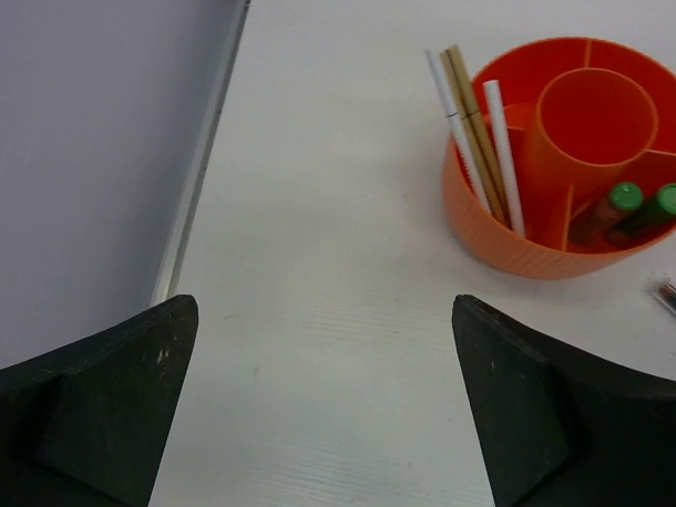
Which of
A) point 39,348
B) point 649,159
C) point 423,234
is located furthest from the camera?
point 423,234

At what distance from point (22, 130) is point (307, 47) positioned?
0.257 m

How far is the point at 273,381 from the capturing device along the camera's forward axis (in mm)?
330

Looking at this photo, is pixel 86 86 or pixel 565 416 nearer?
pixel 565 416

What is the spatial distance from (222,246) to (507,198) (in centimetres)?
22.7

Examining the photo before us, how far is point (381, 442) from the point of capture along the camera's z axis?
309mm

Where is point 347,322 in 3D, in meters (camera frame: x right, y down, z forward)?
(0.007, 0.054, 0.337)

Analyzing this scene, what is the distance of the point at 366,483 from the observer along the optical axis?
303 mm

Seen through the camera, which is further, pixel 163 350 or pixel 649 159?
pixel 649 159

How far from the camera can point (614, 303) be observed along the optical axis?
31.7cm

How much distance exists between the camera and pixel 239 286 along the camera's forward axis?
1.166 ft

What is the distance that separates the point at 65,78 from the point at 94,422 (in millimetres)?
280

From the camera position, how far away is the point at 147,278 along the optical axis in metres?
0.385

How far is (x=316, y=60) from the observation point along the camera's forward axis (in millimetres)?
410

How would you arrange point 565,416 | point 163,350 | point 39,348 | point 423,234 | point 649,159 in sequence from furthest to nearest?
point 423,234 → point 39,348 → point 649,159 → point 163,350 → point 565,416

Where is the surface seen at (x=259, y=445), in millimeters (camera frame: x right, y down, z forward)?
(-58, 142, 318)

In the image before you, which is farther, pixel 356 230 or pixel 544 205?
pixel 356 230

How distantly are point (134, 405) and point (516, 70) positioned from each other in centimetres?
29.7

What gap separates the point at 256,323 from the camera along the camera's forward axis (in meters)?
0.345

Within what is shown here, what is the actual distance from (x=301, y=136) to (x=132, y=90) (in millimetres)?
142

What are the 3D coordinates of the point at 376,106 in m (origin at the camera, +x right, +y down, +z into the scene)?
(0.034, -0.131, 0.388)

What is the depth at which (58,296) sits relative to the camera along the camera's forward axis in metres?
0.298

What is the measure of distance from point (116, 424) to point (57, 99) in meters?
0.265
